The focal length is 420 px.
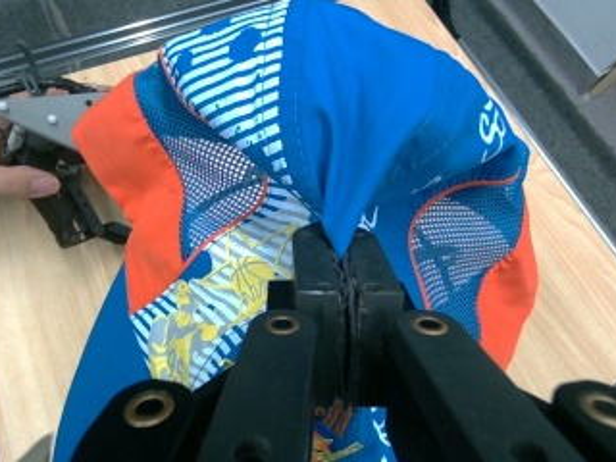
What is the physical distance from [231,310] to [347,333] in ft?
0.144

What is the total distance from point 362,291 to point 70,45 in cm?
136.9

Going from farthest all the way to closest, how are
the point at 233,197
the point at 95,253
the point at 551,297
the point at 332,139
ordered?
1. the point at 551,297
2. the point at 95,253
3. the point at 233,197
4. the point at 332,139

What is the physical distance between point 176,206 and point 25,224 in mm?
334

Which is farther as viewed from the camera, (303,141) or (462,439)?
(303,141)

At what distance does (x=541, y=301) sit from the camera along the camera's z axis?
0.422 metres

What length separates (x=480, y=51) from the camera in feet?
4.538

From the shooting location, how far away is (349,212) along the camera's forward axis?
3.80 inches

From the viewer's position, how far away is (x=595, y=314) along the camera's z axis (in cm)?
42.5

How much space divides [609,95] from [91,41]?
1602 millimetres

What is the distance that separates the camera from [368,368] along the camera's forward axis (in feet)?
0.261

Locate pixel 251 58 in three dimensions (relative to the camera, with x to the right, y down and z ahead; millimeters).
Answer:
(-14, -43, 103)

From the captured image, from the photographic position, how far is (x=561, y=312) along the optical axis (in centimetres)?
42.1

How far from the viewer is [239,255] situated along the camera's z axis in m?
0.118

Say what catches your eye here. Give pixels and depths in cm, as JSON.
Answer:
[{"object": "blue cap", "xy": [368, 106], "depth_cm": 9.9}]

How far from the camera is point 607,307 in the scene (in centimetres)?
43.0

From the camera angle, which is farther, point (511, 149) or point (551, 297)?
point (551, 297)

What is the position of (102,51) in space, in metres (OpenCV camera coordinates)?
(-0.591, -0.519, 1.179)
